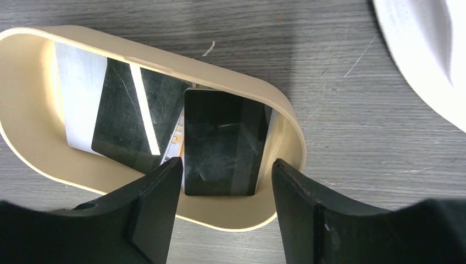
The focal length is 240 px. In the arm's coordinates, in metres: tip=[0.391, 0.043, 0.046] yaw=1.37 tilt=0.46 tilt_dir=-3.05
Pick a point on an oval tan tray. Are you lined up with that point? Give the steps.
Oval tan tray: pixel (31, 109)
Spot straight below the gripper: (228, 153)
Error right in the picture ≈ -0.140 m
Error up in the picture ≈ 0.026 m
Picture right, in the arm's axes = (cos(yaw), sin(yaw)) = (cos(1.37), sin(1.37)) = (0.199, 0.980)
Picture up, in the arm's axes = (-sin(yaw), cos(yaw)) = (-0.980, 0.199)
Move = error right × picture right + error up × picture up = -0.140 × (0.199, 0.980) + 0.026 × (-0.980, 0.199) = (-0.053, -0.132) m
New position = tip + move = (0.391, 0.043) + (-0.053, -0.132) = (0.338, -0.089) m
Distance to move = √((-0.053)² + (-0.132)²) = 0.142 m
Lined up (within 0.02 m)? 0.142 ≥ 0.02, so no
